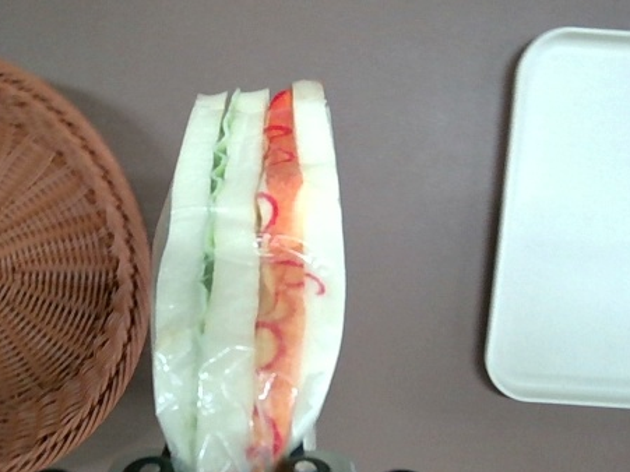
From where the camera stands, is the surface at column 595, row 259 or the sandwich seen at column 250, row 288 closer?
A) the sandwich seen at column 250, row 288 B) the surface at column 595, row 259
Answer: A
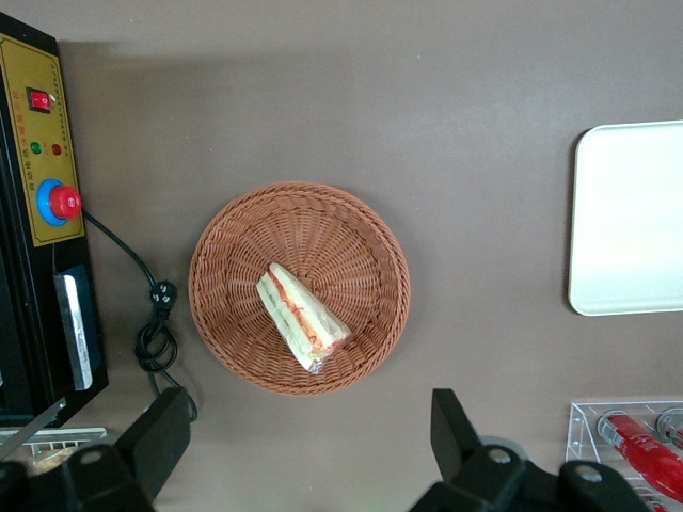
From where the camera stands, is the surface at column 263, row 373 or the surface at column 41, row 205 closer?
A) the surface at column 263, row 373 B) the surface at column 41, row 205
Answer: B
